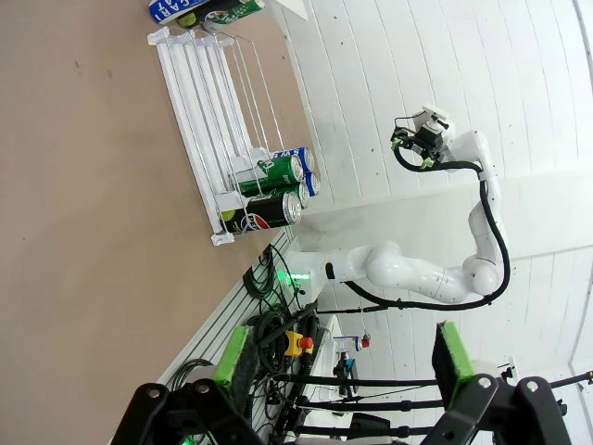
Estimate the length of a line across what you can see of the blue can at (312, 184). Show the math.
Physical size: about 4.7 cm
Opposite edges: (308, 173), (317, 194)
Size in the image = sqrt((317 - 308)^2 + (194 - 173)^2) = 23 px
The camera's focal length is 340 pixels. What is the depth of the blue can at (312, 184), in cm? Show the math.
Distance = focal length * physical size / size in the image = 340 * 4.7 / 23 = 69.5 cm
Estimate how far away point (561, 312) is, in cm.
187.9
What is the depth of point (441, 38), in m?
1.584
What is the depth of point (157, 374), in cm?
40.6
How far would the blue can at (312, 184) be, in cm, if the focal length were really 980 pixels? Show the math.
Distance = focal length * physical size / size in the image = 980 * 4.7 / 23 = 200.3 cm
